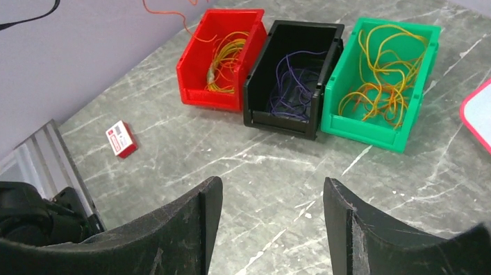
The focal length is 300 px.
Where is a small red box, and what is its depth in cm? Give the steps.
Position in the image: (222, 21)
Opposite edges: (203, 106), (236, 9)
Size in the image = sqrt((236 - 203)^2 + (106 - 9)^2) = 102 px
Real size: about 18.7 cm
Depth = focal length * real size / size in the image = 300 * 18.7 / 102 = 55.0 cm
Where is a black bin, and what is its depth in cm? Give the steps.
Position in the image: (289, 75)
Opposite edges: (274, 130), (307, 22)
Size in the image = sqrt((307 - 274)^2 + (130 - 22)^2) = 113 px
Real size: about 18.3 cm
Depth = focal length * real size / size in the image = 300 * 18.3 / 113 = 48.6 cm
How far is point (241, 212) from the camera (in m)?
0.450
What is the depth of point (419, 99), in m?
0.375
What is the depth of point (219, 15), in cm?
55.5
